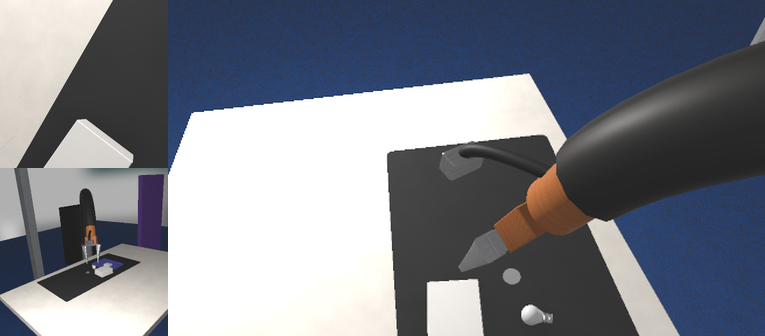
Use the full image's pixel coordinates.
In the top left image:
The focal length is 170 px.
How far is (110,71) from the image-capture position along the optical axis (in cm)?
19.9

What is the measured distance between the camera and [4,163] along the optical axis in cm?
21.8

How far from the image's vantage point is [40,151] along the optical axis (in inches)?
8.14

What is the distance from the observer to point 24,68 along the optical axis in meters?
0.233

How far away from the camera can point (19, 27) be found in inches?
9.70

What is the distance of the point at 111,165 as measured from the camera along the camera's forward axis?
15.1 centimetres

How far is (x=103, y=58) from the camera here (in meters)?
0.204
